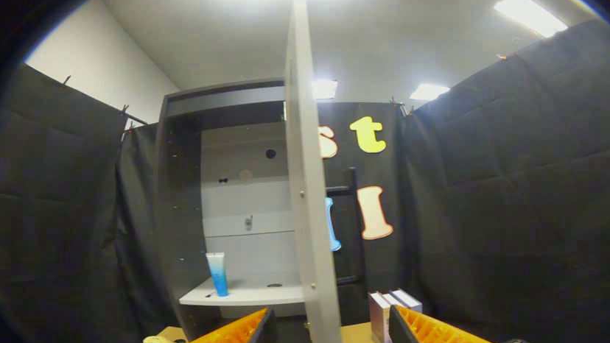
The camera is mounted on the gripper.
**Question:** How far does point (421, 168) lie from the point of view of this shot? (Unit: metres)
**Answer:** 1.212

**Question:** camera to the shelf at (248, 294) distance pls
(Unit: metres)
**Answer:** 0.518

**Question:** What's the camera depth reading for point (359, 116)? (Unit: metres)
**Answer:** 1.435

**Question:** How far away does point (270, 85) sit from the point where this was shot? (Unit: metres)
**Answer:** 0.641

